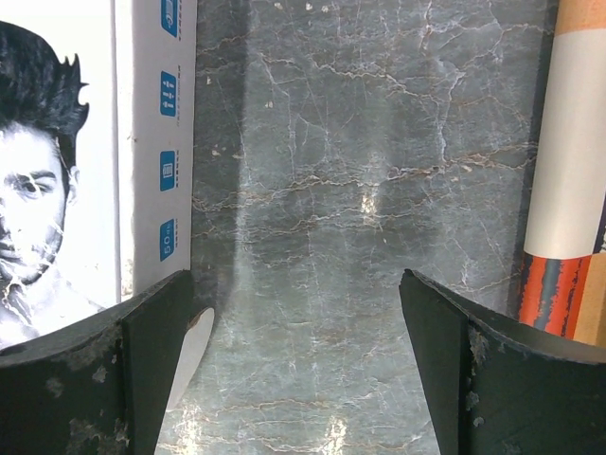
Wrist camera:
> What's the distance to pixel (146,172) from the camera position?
approx. 13.3 cm
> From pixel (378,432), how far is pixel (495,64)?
approx. 19.9 cm
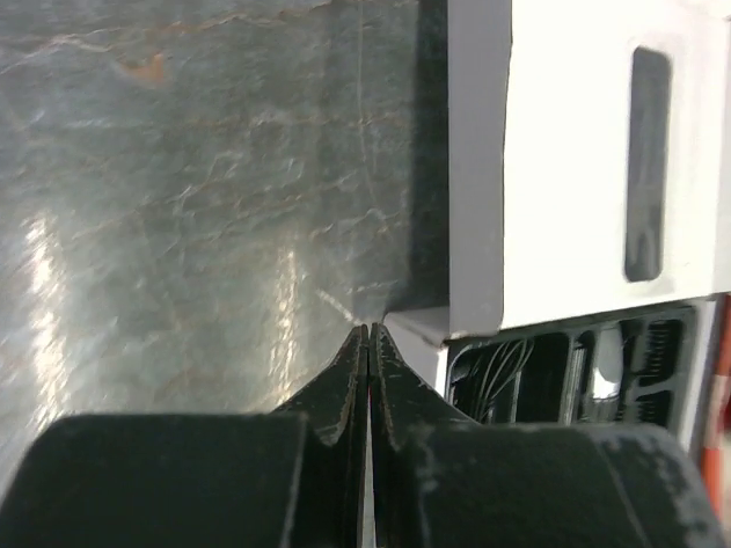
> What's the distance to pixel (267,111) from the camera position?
approx. 22.7 cm
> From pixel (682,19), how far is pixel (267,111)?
approx. 26.4 cm
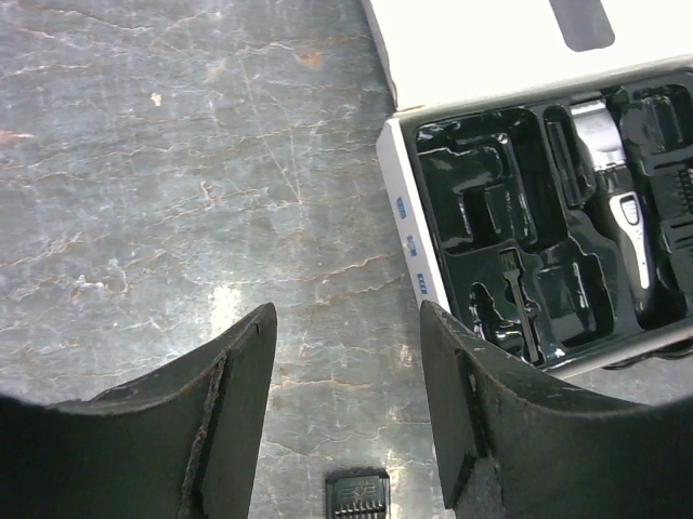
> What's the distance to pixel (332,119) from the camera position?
approx. 34.7 cm
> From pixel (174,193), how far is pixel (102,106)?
approx. 8.6 cm
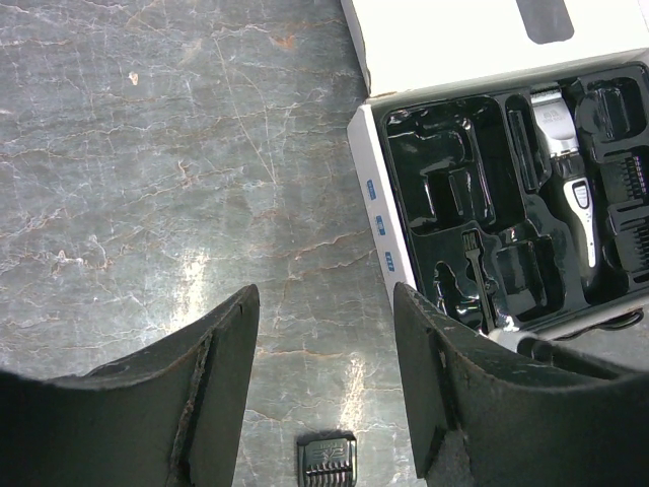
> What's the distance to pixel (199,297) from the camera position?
approx. 31.6 cm
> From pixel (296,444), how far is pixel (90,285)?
approx. 20.7 cm
